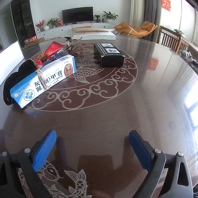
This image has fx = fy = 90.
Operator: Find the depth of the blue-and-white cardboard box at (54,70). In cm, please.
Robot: 15.4cm.
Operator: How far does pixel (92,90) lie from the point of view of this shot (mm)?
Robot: 166mm.
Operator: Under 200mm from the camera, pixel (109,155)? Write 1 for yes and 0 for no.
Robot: 1
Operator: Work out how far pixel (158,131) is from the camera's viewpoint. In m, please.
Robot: 0.118m.
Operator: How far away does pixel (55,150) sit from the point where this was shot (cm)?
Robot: 10.0cm.
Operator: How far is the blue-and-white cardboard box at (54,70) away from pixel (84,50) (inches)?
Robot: 7.0in.
